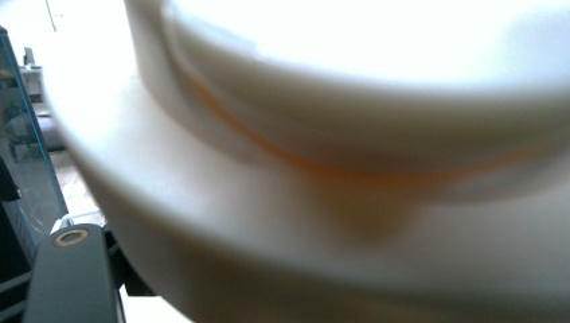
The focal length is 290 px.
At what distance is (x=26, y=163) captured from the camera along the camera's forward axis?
1.295 m

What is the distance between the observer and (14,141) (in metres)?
1.218

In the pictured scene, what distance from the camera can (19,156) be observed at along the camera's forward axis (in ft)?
4.068

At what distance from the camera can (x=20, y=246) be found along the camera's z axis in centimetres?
111.4
